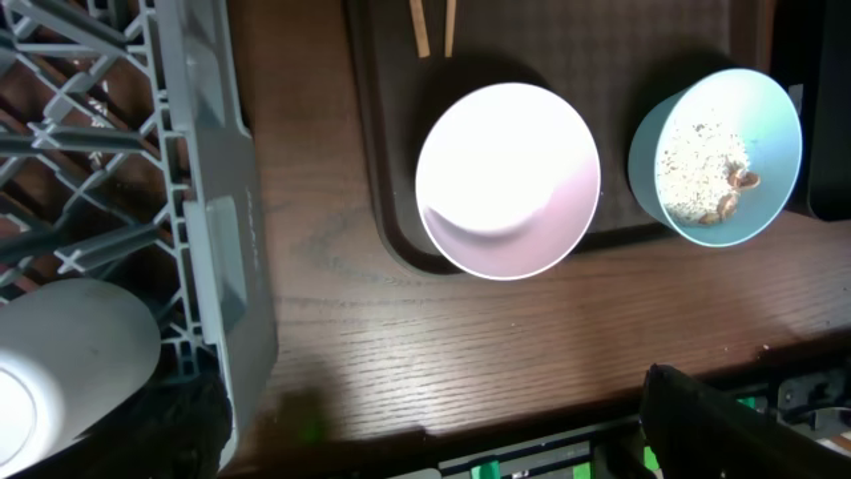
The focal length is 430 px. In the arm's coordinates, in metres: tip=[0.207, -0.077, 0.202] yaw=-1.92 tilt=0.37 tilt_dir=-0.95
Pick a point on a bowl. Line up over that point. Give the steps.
Bowl: at (737, 97)
Spot straight below the gripper: (361, 241)
Gap right in the image ≈ 0.266 m
Gap up in the image ≈ 0.104 m
Image right, in the arm's axes = (cos(yaw), sin(yaw)) = (cos(-1.92), sin(-1.92)) = (-0.342, -0.940)
Image up, in the arm's axes = (-sin(yaw), cos(yaw)) = (0.940, -0.342)
Move = gap right · image right + gap up · image up = 0.266 · (-0.342, -0.940) + 0.104 · (0.940, -0.342) = (0.007, -0.286) m
New position = tip + move = (0.207, -0.077) + (0.007, -0.286) = (0.214, -0.363) m
Distance to move = √(0.007² + (-0.286)²) = 0.286 m
Already lined up (within 0.02 m)? 0.286 ≥ 0.02, so no
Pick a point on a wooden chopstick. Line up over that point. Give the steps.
Wooden chopstick: at (420, 32)
Spot straight below the gripper: (361, 241)
Gap right in the image ≈ 0.040 m
Gap up in the image ≈ 0.138 m
Image right, in the arm's axes = (cos(yaw), sin(yaw)) = (cos(-1.92), sin(-1.92)) = (-0.342, -0.940)
Image up, in the arm's axes = (-sin(yaw), cos(yaw)) = (0.940, -0.342)
Move = gap right · image right + gap up · image up = 0.040 · (-0.342, -0.940) + 0.138 · (0.940, -0.342) = (0.116, -0.085) m
New position = tip + move = (0.207, -0.077) + (0.116, -0.085) = (0.323, -0.162) m
Distance to move = √(0.116² + (-0.085)²) = 0.144 m
Already lined up (within 0.02 m)? 0.144 ≥ 0.02, so no
